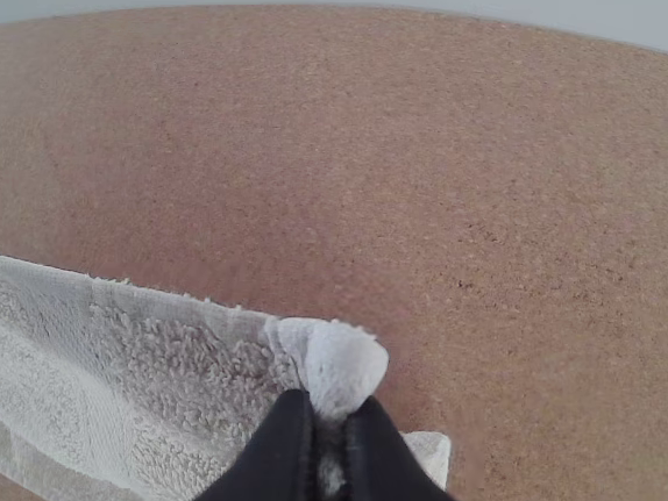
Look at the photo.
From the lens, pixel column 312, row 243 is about 286 mm away.
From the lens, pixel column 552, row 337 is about 249 mm away.
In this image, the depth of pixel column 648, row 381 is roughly 233 mm.
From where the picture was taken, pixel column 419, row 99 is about 292 mm away.
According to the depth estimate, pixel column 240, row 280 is 289 mm from the camera.
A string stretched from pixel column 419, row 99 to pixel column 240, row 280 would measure 118 mm.
